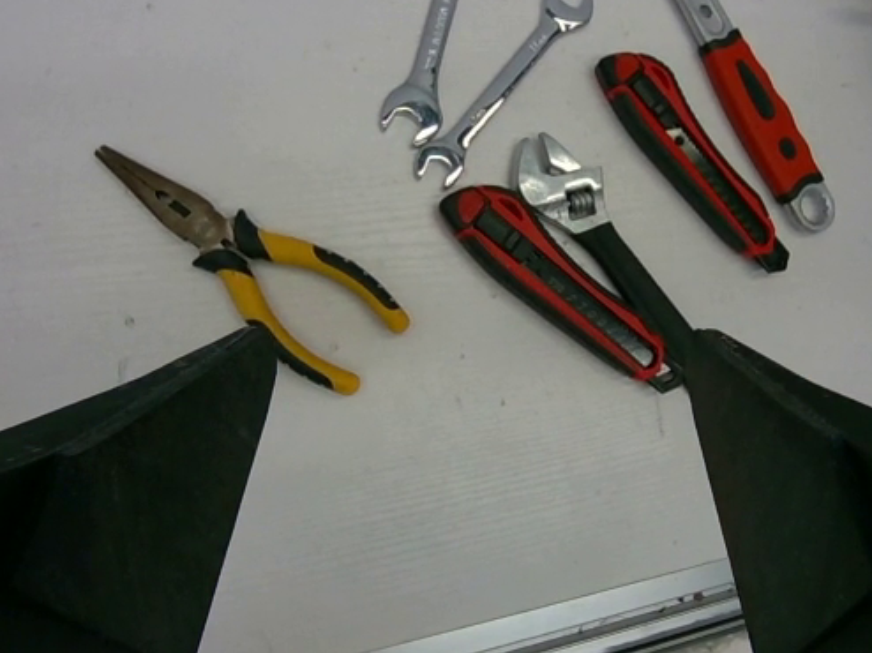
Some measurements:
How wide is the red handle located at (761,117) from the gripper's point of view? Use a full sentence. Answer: The red handle located at (761,117) has a width of 1.4 inches.
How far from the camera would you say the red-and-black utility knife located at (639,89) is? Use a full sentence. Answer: Seen from the camera, the red-and-black utility knife located at (639,89) lies at a depth of 15.1 inches.
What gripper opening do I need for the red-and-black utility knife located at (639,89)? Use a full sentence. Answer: The real-world width of the red-and-black utility knife located at (639,89) is close to 1.3 inches.
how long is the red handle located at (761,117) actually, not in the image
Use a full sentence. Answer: Physically, the red handle located at (761,117) is about 4.0 inches in length.
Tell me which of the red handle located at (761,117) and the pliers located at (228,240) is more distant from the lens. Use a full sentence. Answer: Comparing the red handle located at (761,117) with the pliers located at (228,240), the object at greater depth is the red handle.
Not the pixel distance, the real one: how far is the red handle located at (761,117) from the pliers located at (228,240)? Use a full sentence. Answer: Taking depth into account, the red handle located at (761,117) and the pliers located at (228,240) are 12.0 inches apart.
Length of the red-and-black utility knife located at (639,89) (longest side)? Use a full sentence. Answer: Along its longest axis, the red-and-black utility knife located at (639,89) measures 6.0 inches.
